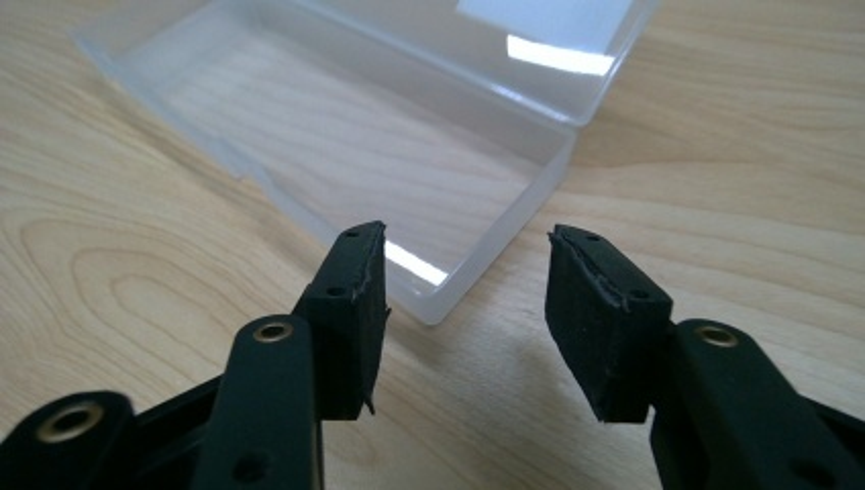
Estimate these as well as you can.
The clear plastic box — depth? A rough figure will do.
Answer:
about 166 mm
